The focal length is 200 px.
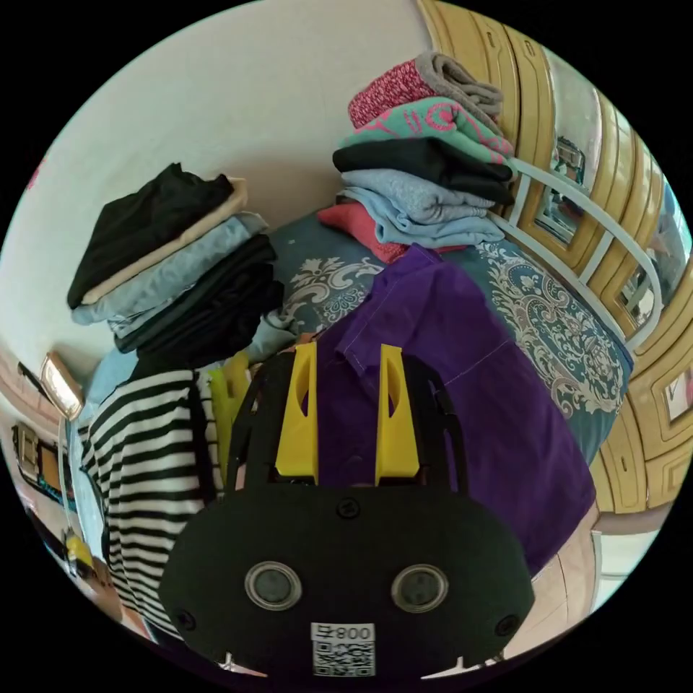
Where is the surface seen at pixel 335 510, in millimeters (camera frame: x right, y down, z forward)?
(-4, 42, 44)

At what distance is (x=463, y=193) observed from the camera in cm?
35.7

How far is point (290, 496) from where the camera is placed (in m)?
0.05

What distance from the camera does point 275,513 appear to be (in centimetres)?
4.2

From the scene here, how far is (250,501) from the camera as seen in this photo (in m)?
0.04

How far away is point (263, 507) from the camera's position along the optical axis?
0.04 m

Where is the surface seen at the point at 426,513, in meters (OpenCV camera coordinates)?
(0.021, 0.044, 0.043)

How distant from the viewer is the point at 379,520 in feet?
0.14

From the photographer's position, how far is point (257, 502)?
0.144 ft

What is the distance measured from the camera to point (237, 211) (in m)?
0.28

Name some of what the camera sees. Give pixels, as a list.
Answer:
- blue patterned bedspread (570, 325)
